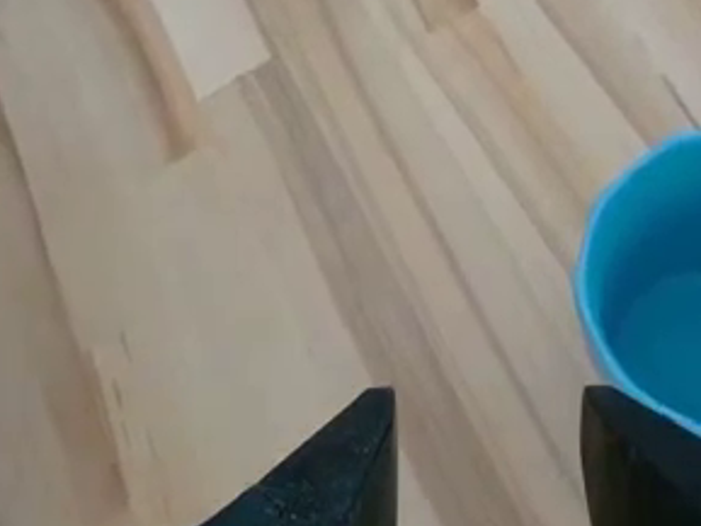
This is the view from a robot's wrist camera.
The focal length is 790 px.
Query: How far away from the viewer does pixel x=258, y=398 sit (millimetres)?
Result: Approx. 324 millimeters.
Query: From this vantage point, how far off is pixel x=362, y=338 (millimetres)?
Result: Approx. 320 millimeters.
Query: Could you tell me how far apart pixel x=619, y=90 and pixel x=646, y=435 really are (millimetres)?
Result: Approx. 274 millimeters.
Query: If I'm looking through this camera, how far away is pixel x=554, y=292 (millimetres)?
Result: Approx. 305 millimeters.
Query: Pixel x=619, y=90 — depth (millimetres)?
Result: Approx. 329 millimeters.
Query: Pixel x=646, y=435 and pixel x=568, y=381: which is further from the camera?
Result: Pixel x=568, y=381.
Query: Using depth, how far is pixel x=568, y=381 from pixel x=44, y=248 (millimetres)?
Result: Approx. 247 millimeters.
